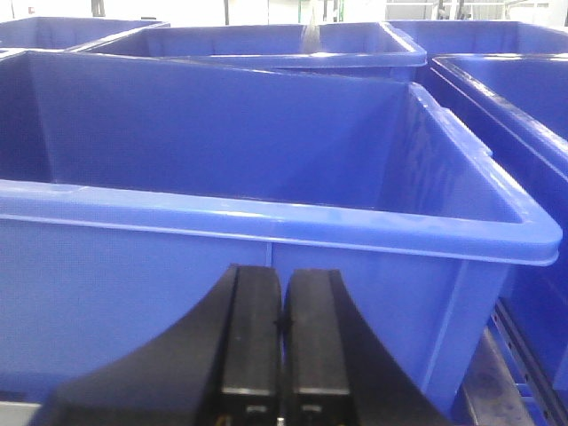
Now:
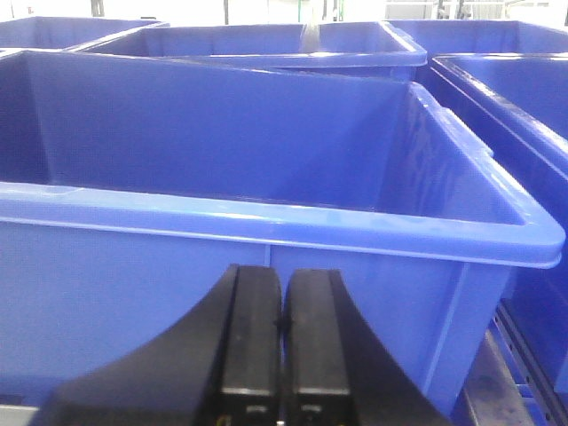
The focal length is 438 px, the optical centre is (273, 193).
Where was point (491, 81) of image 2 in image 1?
[490, 81]
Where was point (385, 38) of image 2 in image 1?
[385, 39]
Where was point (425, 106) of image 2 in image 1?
[425, 106]
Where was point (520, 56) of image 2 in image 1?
[520, 56]
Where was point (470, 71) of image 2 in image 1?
[470, 72]
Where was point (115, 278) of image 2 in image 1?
[117, 275]
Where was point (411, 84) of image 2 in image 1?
[411, 85]
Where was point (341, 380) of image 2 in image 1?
on the gripper
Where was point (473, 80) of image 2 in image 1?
[473, 80]
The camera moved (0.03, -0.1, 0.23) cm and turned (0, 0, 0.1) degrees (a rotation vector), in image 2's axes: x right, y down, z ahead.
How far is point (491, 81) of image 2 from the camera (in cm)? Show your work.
Match in image 1: (490, 81)
Lens distortion: small
Corrected for the turn = (490, 81) rotated by (0, 0, -0.1) degrees = (490, 81)
Parallax in x = 490 − 491 = -1 px, too small to triangulate
Depth by eye ≈ 63.0 cm
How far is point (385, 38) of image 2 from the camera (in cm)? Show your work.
Match in image 1: (385, 39)
Lens distortion: small
Corrected for the turn = (385, 39) rotated by (0, 0, -0.1) degrees = (385, 39)
Parallax in y = 39 − 38 = 1 px, too small to triangulate
Depth by eye ≈ 71.0 cm
